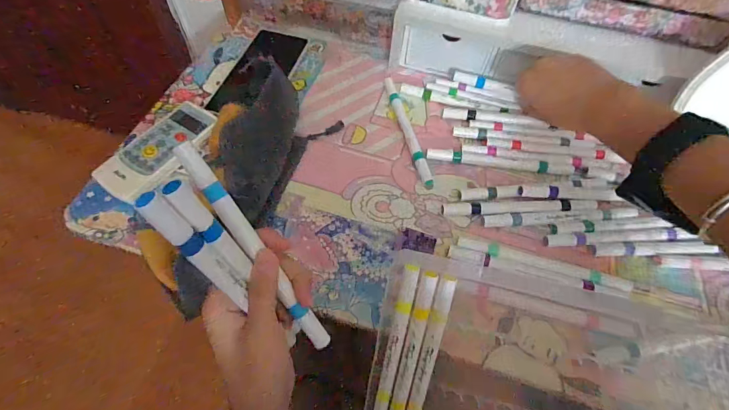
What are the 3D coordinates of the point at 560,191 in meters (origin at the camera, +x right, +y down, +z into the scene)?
(0.209, -0.015, 0.401)

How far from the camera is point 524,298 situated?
1.126 feet

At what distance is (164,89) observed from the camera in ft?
1.589

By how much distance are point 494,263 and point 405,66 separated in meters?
0.290

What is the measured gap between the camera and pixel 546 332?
333mm

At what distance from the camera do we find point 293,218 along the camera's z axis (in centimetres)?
38.4

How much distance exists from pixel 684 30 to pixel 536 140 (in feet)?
0.646

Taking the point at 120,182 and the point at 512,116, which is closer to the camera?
the point at 120,182

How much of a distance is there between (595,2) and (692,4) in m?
0.092

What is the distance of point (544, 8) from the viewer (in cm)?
44.2

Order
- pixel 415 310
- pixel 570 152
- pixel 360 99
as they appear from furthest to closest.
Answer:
pixel 360 99 → pixel 570 152 → pixel 415 310

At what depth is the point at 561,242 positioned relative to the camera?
37.3 cm

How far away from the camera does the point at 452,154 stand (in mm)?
426

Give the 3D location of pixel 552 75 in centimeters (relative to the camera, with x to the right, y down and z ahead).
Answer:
(19.0, -13.1, 37.9)

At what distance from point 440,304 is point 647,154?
0.198m

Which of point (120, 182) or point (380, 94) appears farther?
point (380, 94)

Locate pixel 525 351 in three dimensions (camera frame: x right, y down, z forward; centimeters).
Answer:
(14.1, 12.8, 32.7)

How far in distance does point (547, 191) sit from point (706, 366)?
0.197 metres

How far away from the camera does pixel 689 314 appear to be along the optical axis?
348 mm

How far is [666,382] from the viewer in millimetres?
314

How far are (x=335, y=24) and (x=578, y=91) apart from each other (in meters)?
0.315

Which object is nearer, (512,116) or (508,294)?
(508,294)

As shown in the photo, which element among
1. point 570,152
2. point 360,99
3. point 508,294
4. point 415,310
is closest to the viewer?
point 415,310
